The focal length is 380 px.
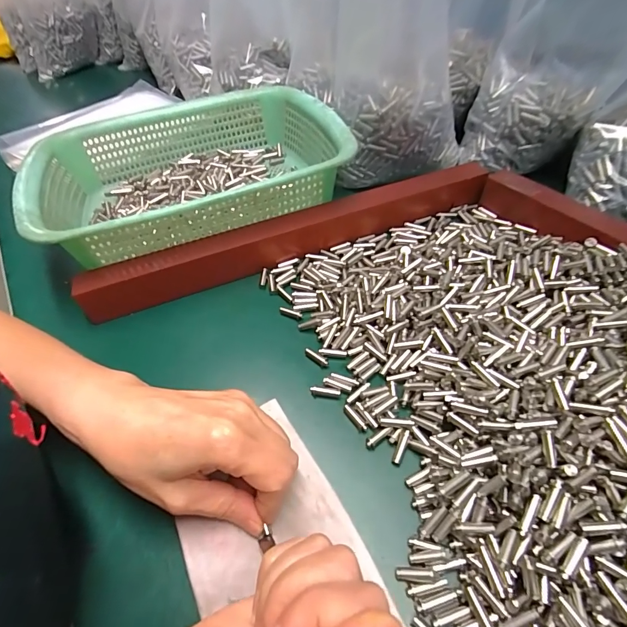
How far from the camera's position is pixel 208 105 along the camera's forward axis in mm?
435

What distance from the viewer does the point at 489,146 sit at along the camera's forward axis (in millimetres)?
406

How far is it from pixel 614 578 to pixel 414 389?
0.127 metres

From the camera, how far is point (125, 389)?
0.213 meters

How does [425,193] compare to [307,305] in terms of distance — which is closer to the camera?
[307,305]

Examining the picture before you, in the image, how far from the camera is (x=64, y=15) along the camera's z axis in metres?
0.663

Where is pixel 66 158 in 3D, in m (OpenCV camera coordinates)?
(-0.266, -0.167, 0.398)

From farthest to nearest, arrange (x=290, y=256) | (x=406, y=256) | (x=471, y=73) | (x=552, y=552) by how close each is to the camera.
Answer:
(x=471, y=73)
(x=290, y=256)
(x=406, y=256)
(x=552, y=552)

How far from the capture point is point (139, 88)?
60.1 cm

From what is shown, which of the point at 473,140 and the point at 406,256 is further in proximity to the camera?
the point at 473,140

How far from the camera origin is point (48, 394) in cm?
20.5

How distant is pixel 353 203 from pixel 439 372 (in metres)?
0.176

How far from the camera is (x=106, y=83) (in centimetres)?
75.1

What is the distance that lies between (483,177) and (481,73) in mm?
145

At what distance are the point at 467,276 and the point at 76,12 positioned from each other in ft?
2.790

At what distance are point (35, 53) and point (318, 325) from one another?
0.829 m

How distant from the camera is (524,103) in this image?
1.202 feet

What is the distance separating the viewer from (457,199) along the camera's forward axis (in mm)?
389

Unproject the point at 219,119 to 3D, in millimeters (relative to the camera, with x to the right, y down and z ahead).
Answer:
(-113, -234, 447)

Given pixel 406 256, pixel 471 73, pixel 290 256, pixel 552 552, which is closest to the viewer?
pixel 552 552

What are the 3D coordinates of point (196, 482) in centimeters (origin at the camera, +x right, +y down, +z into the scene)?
(-6.2, 8.9, 19.9)

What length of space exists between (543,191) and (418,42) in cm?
28.3

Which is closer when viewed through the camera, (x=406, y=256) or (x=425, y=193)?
(x=406, y=256)
